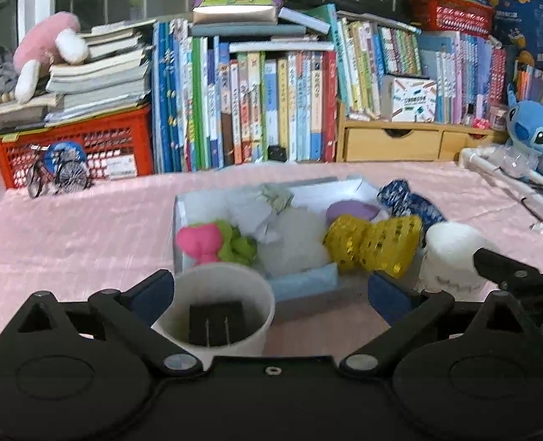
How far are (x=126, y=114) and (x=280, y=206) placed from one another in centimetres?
33.0

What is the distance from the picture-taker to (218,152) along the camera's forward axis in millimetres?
599

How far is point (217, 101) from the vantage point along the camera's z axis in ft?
1.795

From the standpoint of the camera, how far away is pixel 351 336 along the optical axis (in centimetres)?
26.1

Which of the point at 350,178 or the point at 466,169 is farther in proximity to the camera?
the point at 466,169

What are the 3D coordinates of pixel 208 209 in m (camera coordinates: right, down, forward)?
(-0.074, -0.013, 0.358)

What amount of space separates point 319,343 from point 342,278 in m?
0.076

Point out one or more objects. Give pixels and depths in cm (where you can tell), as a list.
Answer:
- blue patterned pouch (407, 201): 32.8 cm
- toy bicycle (57, 174): 48.7 cm
- open white box (179, 222)
- white fluffy ball (291, 241): 30.7 cm
- yellow sequined bow (374, 243): 27.9 cm
- white paper cup (216, 309): 20.4 cm

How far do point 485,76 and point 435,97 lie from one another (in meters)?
0.203

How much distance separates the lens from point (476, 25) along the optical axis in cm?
52.0

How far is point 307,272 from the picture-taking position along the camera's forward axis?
0.932ft

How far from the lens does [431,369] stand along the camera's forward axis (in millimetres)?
54

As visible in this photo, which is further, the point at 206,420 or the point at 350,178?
the point at 350,178

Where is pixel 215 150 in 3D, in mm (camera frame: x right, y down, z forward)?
(-111, -138, 595)

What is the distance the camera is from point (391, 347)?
0.066 meters

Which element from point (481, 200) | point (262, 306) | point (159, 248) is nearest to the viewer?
point (262, 306)

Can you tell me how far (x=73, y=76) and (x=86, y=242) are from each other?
0.297 m

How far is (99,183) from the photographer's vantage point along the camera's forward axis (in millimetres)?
523
